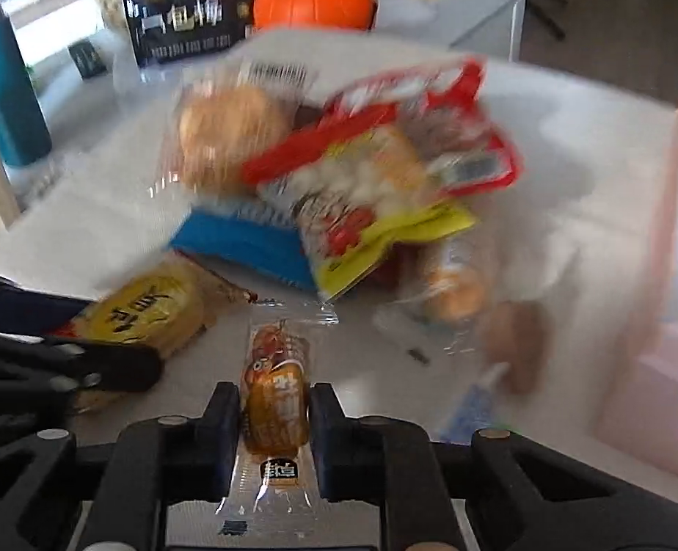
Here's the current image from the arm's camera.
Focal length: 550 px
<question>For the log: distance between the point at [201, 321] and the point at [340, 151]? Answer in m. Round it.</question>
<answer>0.09</answer>
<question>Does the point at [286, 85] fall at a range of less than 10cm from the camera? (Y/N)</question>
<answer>N</answer>
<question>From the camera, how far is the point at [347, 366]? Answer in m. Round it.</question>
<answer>0.21</answer>
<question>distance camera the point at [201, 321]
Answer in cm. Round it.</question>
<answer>22</answer>
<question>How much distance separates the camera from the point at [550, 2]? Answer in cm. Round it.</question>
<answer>198</answer>
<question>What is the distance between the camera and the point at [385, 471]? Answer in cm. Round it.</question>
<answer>8</answer>
